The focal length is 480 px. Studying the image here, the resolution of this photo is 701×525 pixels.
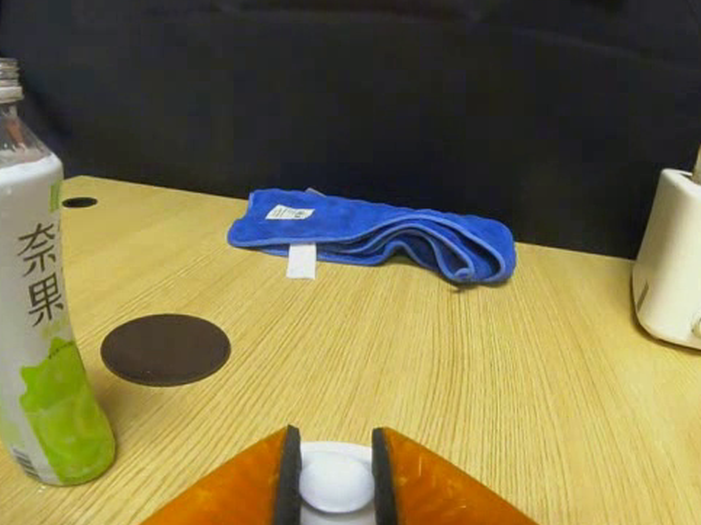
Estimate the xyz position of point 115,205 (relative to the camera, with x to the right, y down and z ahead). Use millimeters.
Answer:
(-364, -104, 675)

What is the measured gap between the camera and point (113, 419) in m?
0.26

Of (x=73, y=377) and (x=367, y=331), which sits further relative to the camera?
(x=367, y=331)

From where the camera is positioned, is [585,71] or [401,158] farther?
[401,158]

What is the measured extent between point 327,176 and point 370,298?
0.31 meters

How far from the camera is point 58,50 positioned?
0.70 meters

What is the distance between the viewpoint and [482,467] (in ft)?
0.81

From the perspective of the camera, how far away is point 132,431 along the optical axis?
24.9 cm

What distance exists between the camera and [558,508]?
0.701ft

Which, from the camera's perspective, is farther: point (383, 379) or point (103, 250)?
point (103, 250)

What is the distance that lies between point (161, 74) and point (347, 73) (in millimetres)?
316

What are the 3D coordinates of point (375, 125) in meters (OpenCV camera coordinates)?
(0.037, -0.218, 0.642)

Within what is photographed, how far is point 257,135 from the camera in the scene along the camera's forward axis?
2.291 feet

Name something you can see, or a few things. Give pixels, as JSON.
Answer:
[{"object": "white teacup lid", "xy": [337, 482]}]

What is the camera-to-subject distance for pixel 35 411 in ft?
0.54

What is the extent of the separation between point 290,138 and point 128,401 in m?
0.52

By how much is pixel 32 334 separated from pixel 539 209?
0.63 meters

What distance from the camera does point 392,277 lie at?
20.26 inches
